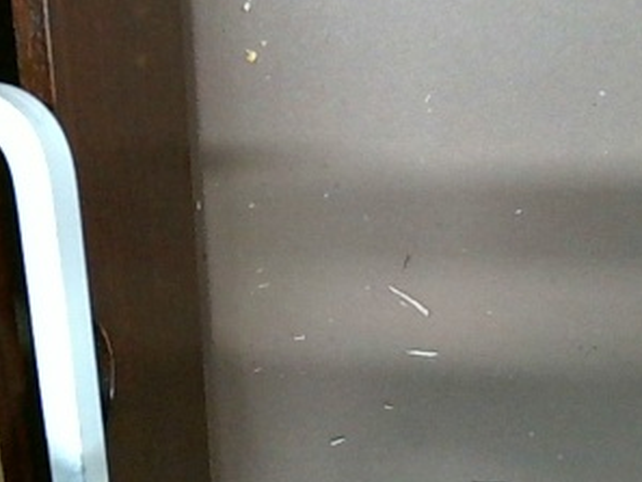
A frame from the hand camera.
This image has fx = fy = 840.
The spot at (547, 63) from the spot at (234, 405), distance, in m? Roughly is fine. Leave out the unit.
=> 0.17
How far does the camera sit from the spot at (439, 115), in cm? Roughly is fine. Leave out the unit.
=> 29
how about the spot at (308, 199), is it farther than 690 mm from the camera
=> nope
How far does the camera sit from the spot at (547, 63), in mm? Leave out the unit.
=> 283
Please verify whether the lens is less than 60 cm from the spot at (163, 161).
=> yep
